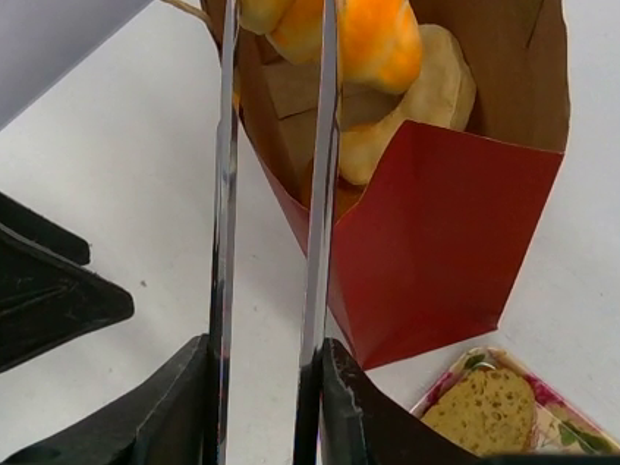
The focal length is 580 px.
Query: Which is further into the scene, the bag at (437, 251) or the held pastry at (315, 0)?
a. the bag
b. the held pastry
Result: a
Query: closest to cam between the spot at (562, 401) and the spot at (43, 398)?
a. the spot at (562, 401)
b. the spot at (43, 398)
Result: a
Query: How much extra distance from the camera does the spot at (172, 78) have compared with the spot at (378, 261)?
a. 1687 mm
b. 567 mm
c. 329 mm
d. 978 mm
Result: c
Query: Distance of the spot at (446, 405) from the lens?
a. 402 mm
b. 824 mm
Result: a
